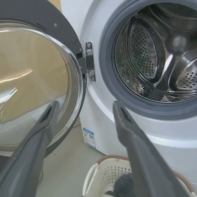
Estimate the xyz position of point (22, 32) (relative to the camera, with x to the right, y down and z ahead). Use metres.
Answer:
(-0.187, -0.162, 0.306)

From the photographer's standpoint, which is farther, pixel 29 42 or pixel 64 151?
pixel 64 151

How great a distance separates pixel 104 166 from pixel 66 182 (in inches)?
8.59

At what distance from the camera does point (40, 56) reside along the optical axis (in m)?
0.351

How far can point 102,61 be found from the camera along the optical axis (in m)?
0.456

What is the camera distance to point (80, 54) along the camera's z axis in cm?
44.1

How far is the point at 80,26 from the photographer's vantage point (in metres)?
0.429

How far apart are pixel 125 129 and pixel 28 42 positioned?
1.140 ft

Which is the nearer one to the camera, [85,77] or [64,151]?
[85,77]

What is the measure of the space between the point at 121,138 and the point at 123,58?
28.65 inches

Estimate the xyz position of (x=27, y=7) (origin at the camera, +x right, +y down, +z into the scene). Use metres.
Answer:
(-0.170, -0.219, 0.298)

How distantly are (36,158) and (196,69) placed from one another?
0.746 meters

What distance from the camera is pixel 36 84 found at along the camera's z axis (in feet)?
1.206

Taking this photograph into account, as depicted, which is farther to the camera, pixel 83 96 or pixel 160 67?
pixel 160 67

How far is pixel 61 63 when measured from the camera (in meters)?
0.396

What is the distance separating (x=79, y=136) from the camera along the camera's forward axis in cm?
83.8

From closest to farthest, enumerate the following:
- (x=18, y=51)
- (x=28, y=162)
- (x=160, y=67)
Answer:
(x=28, y=162)
(x=18, y=51)
(x=160, y=67)

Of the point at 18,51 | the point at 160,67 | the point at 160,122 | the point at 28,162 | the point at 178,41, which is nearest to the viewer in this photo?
the point at 28,162

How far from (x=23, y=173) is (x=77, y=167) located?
0.673 metres

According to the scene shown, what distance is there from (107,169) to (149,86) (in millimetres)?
497

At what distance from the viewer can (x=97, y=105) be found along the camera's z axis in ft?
1.772

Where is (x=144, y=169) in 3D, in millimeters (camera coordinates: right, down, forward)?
(21, 33, 65)

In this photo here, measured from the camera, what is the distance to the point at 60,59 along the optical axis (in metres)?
0.391
